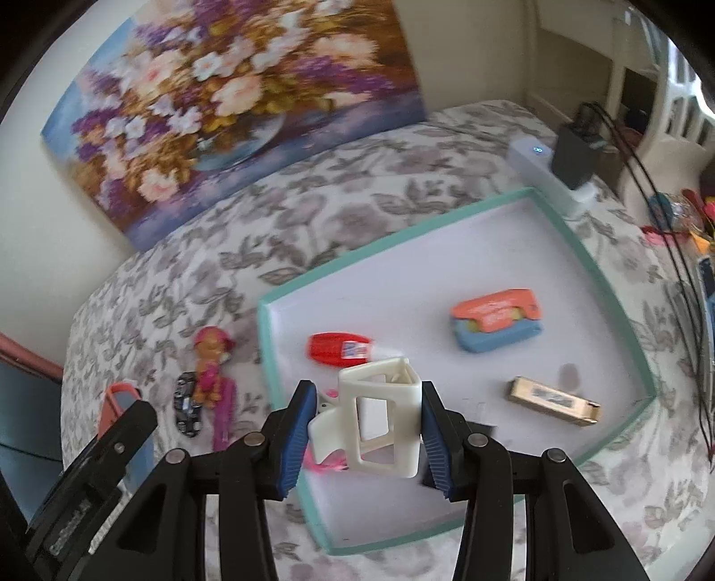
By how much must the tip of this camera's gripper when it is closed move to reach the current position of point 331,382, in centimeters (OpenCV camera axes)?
(-2.7, 2.0, 9.5)

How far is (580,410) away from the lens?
0.143m

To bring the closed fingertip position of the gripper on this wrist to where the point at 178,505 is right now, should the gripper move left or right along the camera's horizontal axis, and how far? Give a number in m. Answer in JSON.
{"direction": "left", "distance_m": 0.046}

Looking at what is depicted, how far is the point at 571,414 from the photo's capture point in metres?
0.145

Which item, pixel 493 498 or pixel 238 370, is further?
pixel 238 370

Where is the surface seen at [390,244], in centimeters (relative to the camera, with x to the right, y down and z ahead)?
(2.5, -6.2, 23.7)

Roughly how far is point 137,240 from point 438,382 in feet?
1.906

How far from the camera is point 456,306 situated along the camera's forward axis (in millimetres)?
201

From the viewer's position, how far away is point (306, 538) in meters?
0.176

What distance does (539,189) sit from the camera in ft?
0.802

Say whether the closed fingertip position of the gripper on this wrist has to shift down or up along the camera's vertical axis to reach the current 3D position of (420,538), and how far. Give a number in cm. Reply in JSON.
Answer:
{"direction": "down", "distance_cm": 11.5}

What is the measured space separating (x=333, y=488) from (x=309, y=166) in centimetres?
39.6

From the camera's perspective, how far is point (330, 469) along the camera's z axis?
0.599ft

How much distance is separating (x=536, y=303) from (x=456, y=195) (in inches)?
5.98

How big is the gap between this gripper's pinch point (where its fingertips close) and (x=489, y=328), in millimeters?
112

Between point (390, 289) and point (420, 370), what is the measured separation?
3.01 inches

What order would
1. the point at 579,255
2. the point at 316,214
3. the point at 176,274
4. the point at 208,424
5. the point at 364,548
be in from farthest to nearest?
the point at 176,274, the point at 316,214, the point at 208,424, the point at 579,255, the point at 364,548

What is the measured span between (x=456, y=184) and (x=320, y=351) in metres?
0.230

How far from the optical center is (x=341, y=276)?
0.824 feet

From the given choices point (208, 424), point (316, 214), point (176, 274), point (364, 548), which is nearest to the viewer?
point (364, 548)

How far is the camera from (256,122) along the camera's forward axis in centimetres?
30.0

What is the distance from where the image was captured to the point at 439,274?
234 mm

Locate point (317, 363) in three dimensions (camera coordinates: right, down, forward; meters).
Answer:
(-0.039, 0.042, 0.234)

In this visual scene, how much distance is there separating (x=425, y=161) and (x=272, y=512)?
0.420 metres

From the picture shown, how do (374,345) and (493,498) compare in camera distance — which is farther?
(374,345)

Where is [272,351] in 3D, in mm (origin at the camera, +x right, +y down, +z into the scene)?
(-78, 32, 228)

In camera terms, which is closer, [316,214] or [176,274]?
[316,214]
